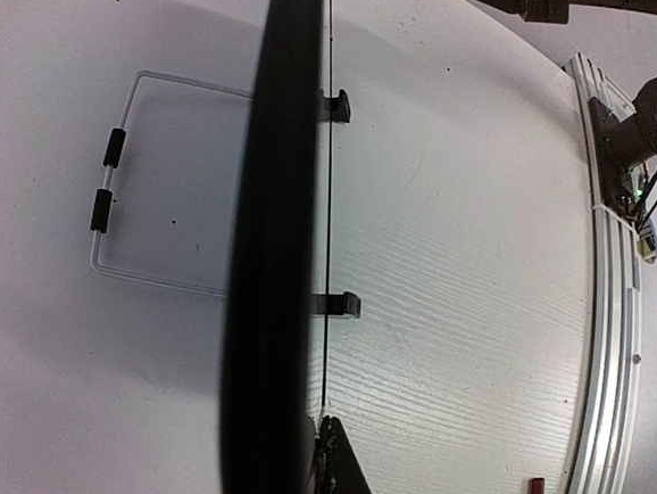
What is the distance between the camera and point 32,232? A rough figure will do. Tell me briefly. Somewhere near 205 millimeters.
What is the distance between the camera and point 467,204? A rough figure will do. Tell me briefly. Somewhere near 324 millimeters.
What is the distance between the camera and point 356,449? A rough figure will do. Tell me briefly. Somewhere near 229 millimeters.
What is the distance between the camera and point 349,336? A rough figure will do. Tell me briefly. Somewhere near 253 millimeters.
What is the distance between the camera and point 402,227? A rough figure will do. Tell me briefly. Somewhere near 294 millimeters.
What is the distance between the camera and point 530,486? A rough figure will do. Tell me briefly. Somewhere near 258 millimeters.
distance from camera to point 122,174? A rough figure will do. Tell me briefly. About 237 millimeters from the camera.
